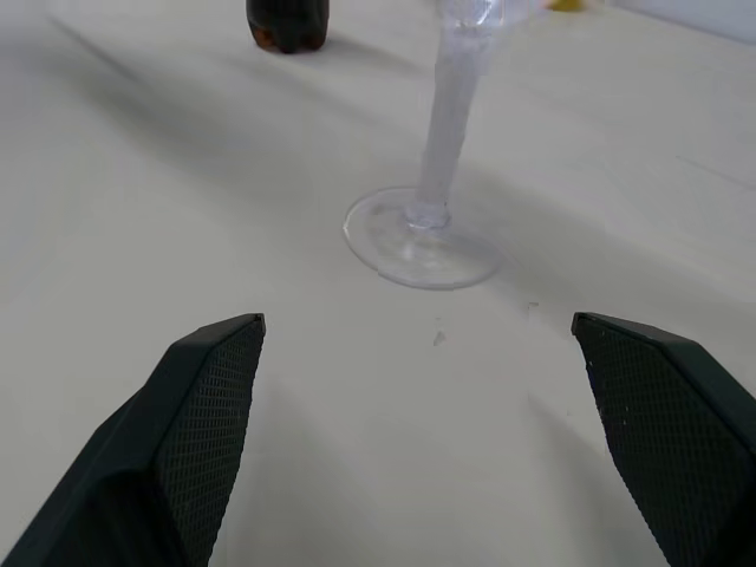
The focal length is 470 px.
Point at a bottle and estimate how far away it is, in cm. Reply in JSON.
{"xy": [289, 26], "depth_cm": 35.1}
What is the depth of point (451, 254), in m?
0.21
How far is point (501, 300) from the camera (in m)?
0.20
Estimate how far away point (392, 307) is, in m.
0.19
